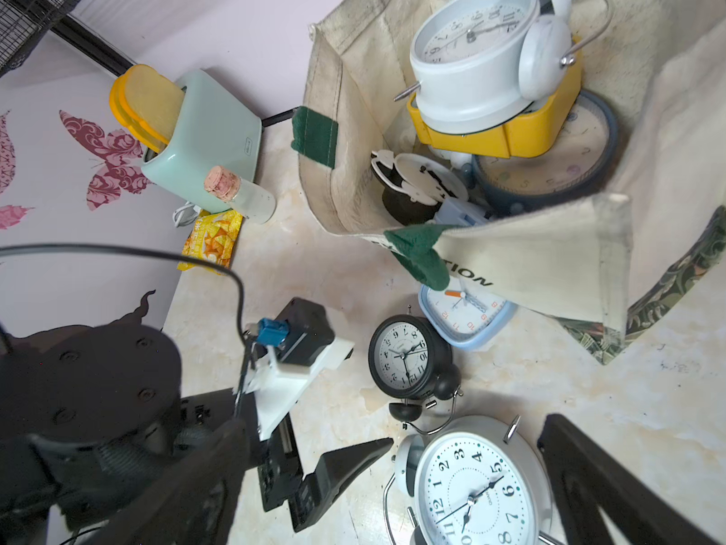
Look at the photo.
[request] you're the gripper. is the pale twin-bell alarm clock @ [473, 479] less than 500 mm from your fingertips? (Y/N)
[reply] Y
[request] If we only count the gripper's forward direction, how far is the white clock @ [485, 59] from the fingertips, in millimetres? Tell me briefly.
[reply] About 192 mm.
[request] Aligning with the white clock @ [485, 59]. Lateral correction? Vertical correction, in millimetres? Tell me briefly.
[reply] 63 mm right and 111 mm up, roughly.
